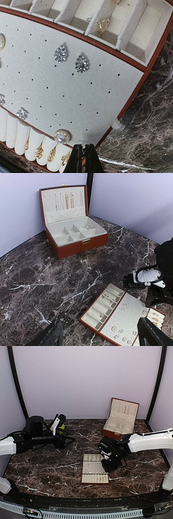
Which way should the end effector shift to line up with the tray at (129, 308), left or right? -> Right.
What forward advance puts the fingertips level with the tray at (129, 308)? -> 17.9cm.
